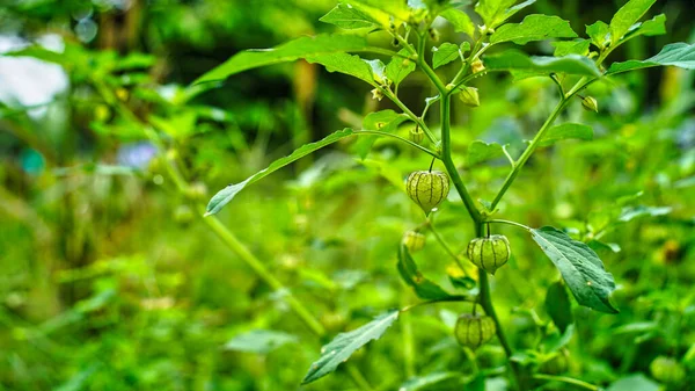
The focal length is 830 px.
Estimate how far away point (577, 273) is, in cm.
35.5
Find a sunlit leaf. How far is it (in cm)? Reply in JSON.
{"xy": [349, 346], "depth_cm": 39.6}
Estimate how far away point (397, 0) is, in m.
0.345
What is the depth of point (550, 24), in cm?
37.1
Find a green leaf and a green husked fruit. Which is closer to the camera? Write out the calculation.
Green leaf: pixel (284, 55), depth: about 32.7 cm
Green husked fruit: pixel (428, 188), depth: about 39.1 cm
Comparison: 32.7 < 39.1
Closer: green leaf
